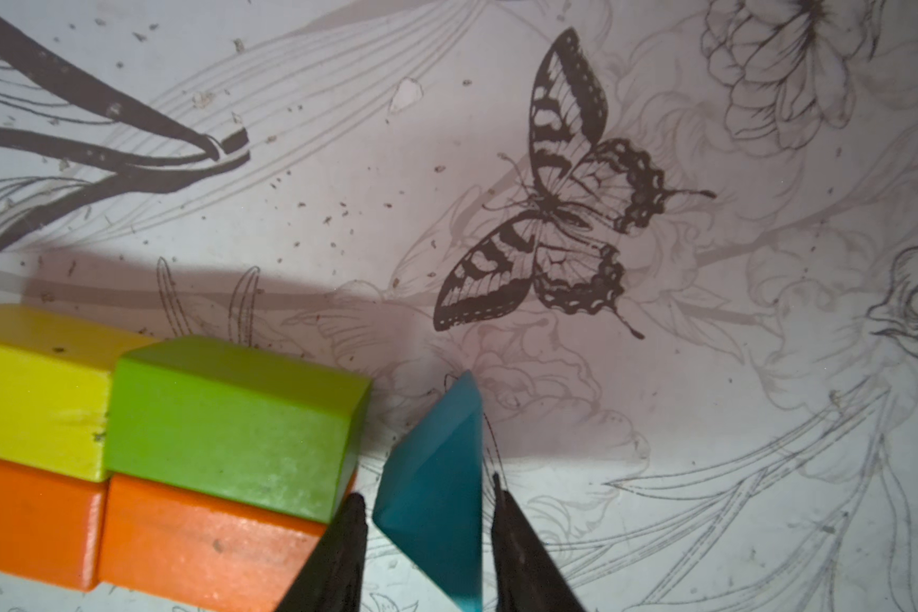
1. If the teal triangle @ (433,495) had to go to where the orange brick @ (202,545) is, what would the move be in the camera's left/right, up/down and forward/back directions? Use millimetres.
60 mm to the left, then 14 mm down, then 4 mm forward
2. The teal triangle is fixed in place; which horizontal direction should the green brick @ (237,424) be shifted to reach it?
right
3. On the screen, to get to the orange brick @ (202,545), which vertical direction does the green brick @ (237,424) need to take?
down
